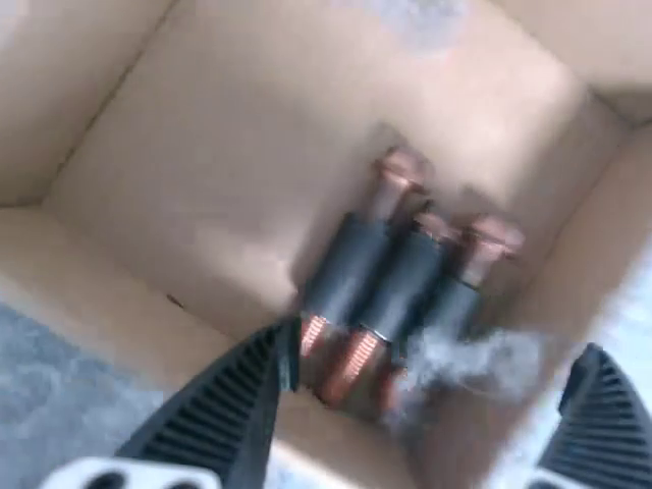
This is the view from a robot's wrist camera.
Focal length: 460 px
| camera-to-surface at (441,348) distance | 6 inches |
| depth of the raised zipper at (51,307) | raised zipper not visible |
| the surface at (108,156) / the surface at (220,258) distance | 2 inches |
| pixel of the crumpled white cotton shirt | not in the image |
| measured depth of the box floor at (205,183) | 6 inches |
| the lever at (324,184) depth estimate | not in view |
